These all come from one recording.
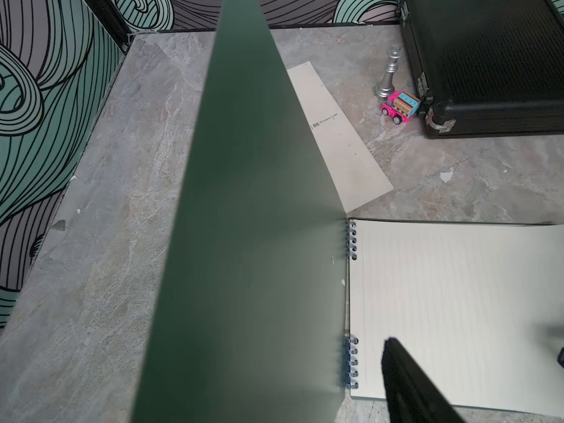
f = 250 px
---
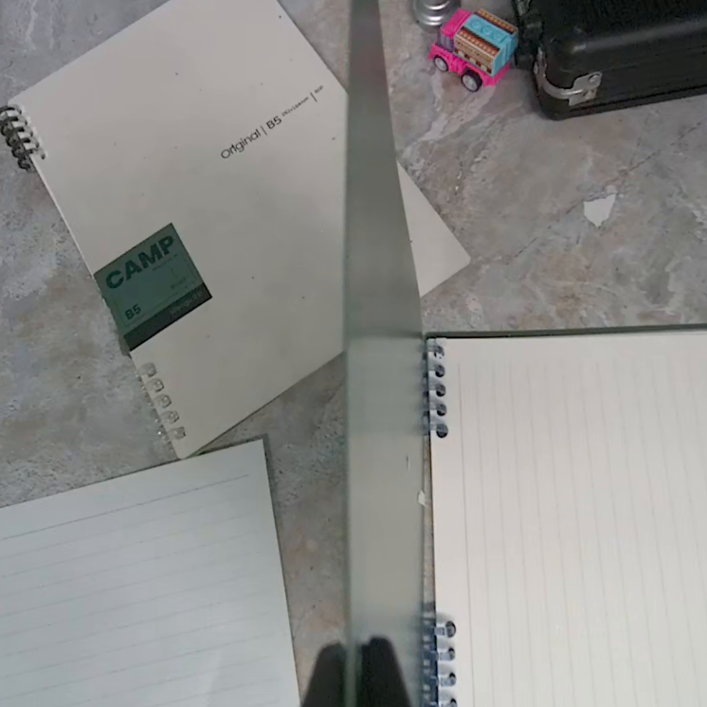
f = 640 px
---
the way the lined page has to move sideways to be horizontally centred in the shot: right.
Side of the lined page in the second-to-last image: right.
